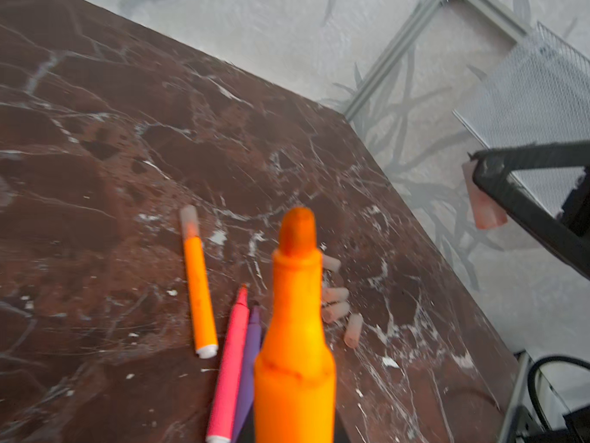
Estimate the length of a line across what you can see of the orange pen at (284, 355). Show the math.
True span ~ 1.3 cm
Opposite edges: (258, 355), (331, 355)
Apparent span = 331 - 258 = 73 px
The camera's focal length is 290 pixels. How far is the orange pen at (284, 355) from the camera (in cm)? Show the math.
Depth = focal length * true span / apparent span = 290 * 1.3 / 73 = 5.2 cm
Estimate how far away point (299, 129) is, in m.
0.582
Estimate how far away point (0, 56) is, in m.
0.263
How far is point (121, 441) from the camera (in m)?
0.167
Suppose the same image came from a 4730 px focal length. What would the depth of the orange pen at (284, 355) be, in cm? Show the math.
Depth = focal length * true span / apparent span = 4730 * 1.3 / 73 = 84.2 cm
